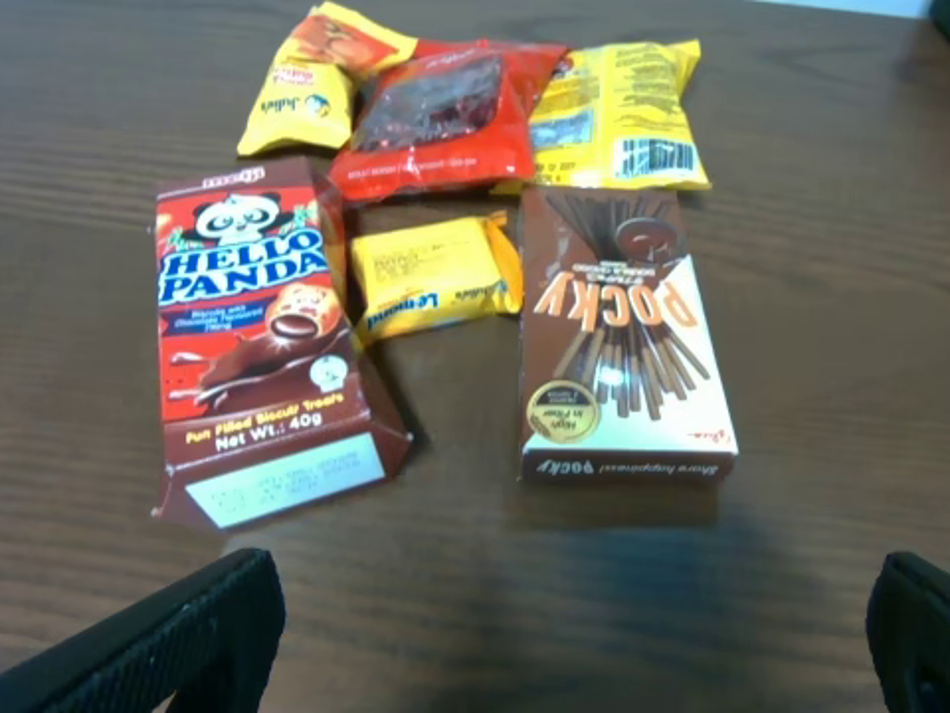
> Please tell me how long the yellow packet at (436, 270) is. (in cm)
About 6.5 centimetres.
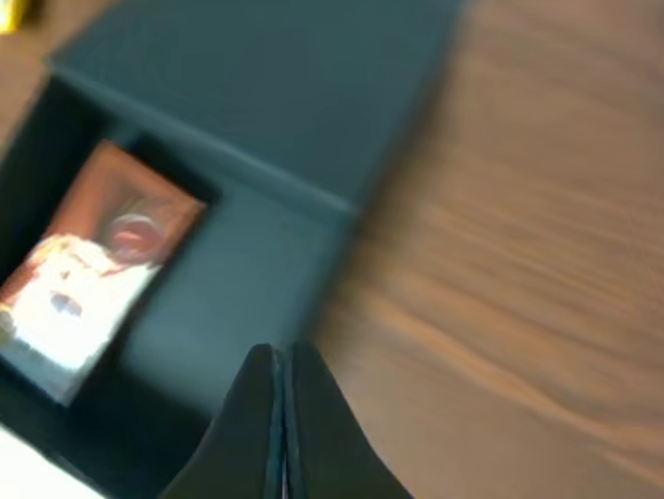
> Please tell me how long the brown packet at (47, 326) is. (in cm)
About 14.6 centimetres.
